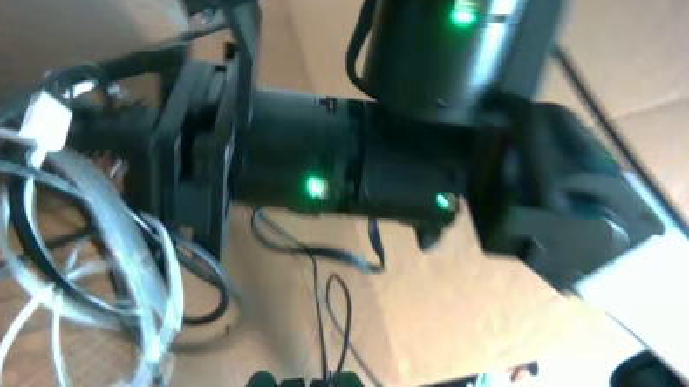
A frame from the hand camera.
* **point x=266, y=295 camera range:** 524 millimetres
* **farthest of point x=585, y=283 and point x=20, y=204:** Point x=585, y=283
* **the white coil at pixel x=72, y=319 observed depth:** 260 millimetres
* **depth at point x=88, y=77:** 245 millimetres
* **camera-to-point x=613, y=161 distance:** 257 millimetres
